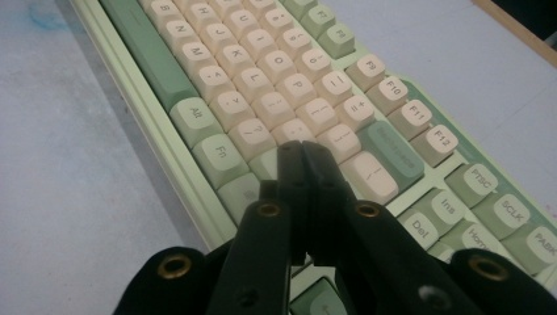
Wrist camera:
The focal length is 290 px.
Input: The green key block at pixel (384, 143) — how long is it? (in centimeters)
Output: 3.4 cm
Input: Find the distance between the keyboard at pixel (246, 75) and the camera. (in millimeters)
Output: 150 mm
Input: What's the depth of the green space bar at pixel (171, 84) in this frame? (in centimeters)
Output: 13.8 cm
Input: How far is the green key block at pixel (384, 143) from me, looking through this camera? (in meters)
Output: 0.142 m
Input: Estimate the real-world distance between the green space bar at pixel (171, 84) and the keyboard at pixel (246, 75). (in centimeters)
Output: 3.8 cm
